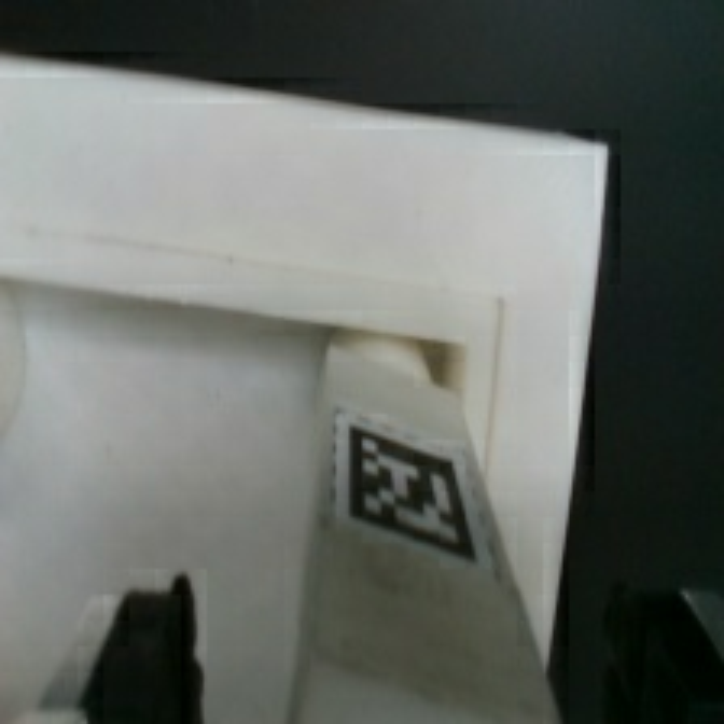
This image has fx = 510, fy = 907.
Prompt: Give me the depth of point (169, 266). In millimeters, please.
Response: 111 millimeters.

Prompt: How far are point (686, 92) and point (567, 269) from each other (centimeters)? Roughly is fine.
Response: 5 centimeters.

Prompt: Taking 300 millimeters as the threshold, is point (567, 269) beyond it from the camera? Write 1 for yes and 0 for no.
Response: 0

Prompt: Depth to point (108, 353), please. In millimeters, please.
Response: 144 millimeters.

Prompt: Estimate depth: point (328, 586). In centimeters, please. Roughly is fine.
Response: 6 centimeters.

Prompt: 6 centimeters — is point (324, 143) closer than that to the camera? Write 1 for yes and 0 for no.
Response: 0

